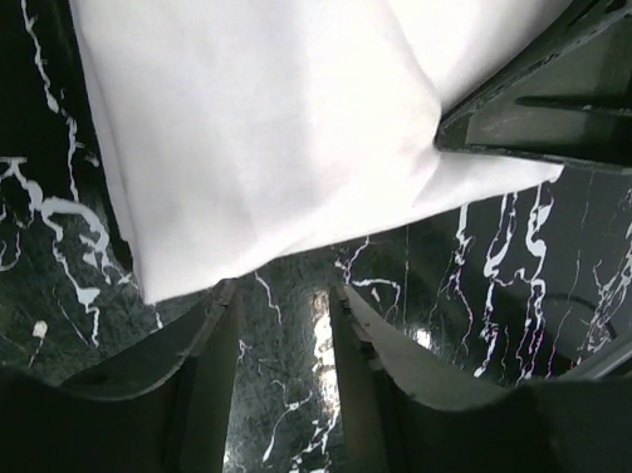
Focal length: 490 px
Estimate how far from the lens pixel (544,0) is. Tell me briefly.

21.0 centimetres from the camera.

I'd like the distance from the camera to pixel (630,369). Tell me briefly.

Somewhere near 54.6 centimetres.

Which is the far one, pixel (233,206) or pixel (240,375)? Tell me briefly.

Pixel (240,375), I'd say.

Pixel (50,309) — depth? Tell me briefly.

17.7 centimetres, roughly.

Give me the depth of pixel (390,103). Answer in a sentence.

I'd estimate 19.1 centimetres.

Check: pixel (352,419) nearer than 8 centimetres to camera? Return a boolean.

False

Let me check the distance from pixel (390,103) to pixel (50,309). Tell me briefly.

Looks like 15.1 centimetres.

